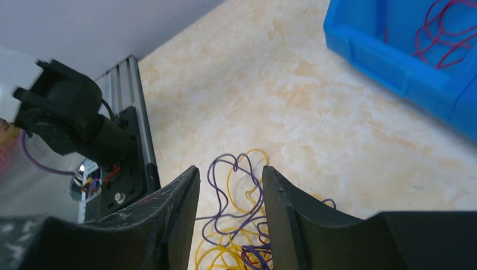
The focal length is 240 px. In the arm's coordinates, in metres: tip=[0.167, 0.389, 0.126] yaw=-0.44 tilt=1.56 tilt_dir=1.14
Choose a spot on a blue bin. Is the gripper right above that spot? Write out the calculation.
Blue bin: pixel (441, 89)
Going straight down, the gripper lands at: (279, 226)
Gap right in the picture ≈ 0.145 m
Gap up in the picture ≈ 0.060 m
Picture right, in the arm's axes = (cos(yaw), sin(yaw)) = (cos(-0.44), sin(-0.44)) = (0.905, -0.426)
Picture up, in the arm's axes = (-sin(yaw), cos(yaw)) = (0.426, 0.905)
Move = gap right * picture right + gap up * picture up = 0.145 * (0.905, -0.426) + 0.060 * (0.426, 0.905) = (0.157, -0.007) m
Target = tip + move = (0.167, 0.389) + (0.157, -0.007) = (0.324, 0.382) m
Length of the move = sqrt(0.157^2 + (-0.007)^2) = 0.157 m
Lined up (within 0.02 m)? 0.157 >= 0.02, so no
